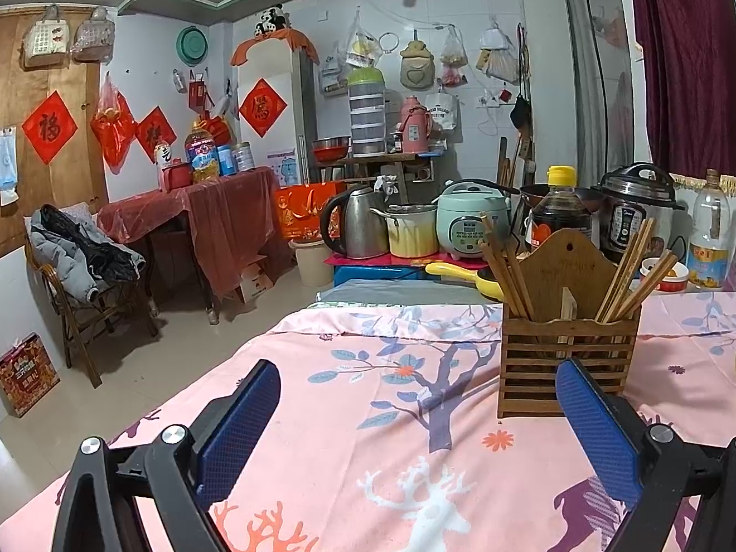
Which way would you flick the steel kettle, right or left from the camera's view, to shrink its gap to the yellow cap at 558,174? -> Right.
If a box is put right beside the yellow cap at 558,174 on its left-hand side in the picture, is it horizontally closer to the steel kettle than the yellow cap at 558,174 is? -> Yes.
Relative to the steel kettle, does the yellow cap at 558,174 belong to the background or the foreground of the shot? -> The foreground.
